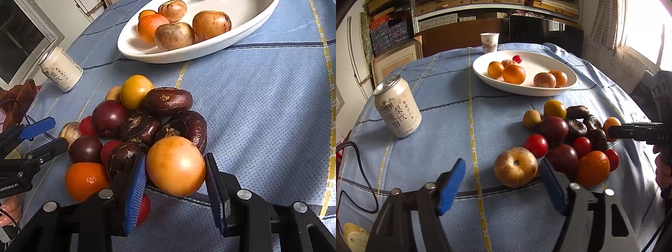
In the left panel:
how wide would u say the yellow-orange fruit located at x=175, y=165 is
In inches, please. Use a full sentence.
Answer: The yellow-orange fruit located at x=175, y=165 is approximately 1.5 inches in width.
